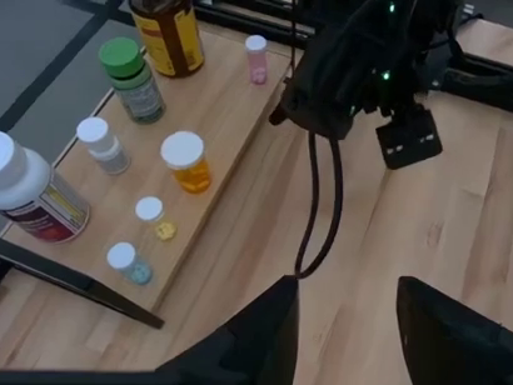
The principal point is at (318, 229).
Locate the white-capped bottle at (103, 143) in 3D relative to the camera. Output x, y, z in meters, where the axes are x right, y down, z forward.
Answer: (-0.236, -0.095, 0.442)
